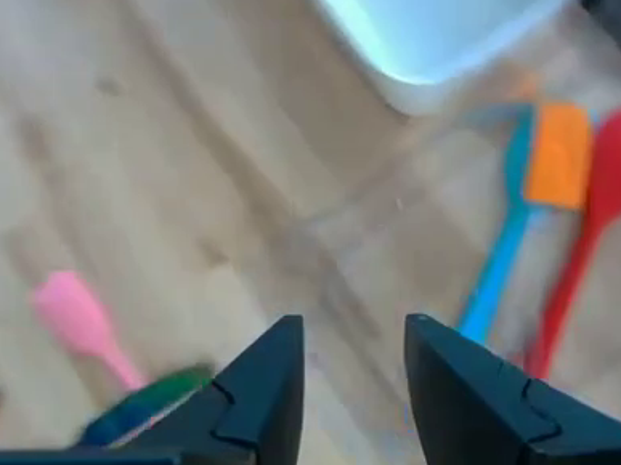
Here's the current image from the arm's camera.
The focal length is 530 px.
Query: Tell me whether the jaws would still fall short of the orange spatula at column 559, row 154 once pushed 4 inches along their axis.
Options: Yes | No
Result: Yes
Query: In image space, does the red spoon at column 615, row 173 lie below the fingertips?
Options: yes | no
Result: no
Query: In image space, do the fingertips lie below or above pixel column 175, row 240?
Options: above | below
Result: below
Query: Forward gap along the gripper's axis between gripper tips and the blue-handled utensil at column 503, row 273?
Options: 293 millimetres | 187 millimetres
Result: 187 millimetres
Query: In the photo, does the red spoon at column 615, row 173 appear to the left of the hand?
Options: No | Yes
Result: No
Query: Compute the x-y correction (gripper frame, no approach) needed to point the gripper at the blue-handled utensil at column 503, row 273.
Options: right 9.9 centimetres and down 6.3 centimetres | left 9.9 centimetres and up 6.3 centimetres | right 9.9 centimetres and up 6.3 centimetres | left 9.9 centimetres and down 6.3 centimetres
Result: right 9.9 centimetres and down 6.3 centimetres
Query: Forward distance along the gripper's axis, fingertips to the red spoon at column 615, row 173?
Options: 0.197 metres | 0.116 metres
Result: 0.197 metres
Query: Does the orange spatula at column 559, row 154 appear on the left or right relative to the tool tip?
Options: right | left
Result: right
